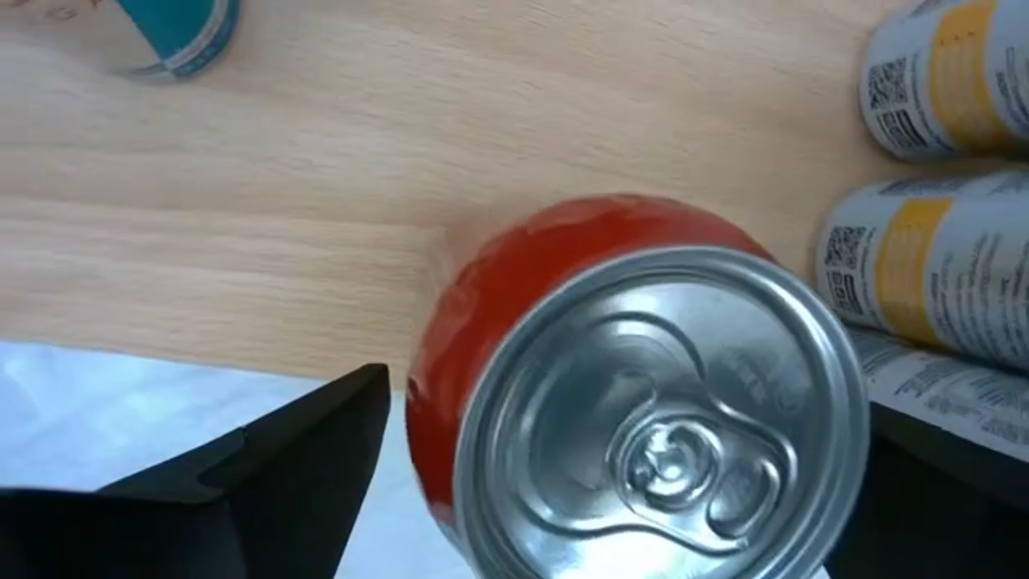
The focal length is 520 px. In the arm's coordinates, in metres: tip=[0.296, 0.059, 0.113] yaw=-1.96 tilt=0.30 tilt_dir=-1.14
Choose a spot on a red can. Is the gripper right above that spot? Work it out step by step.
Red can: pixel (645, 420)
Spot straight below the gripper: (567, 385)
Gap right in the picture: about -0.001 m
Gap up in the picture: about 0.008 m (as if seen from straight overhead; perspective puts the point's pixel below the landing spot)
Picture right, in the arm's axes = (cos(yaw), sin(yaw)) = (cos(-1.96), sin(-1.96)) = (-0.379, -0.925)
Picture up, in the arm's axes = (-sin(yaw), cos(yaw)) = (0.925, -0.379)
Move = gap right * picture right + gap up * picture up = -0.001 * (-0.379, -0.925) + 0.008 * (0.925, -0.379) = (0.008, -0.002) m
Target = tip + move = (0.296, 0.059) + (0.008, -0.002) = (0.304, 0.057) m
Distance to move = sqrt(0.008^2 + (-0.002)^2) = 0.008 m
Lined up (within 0.02 m)? 0.008 < 0.02, so yes
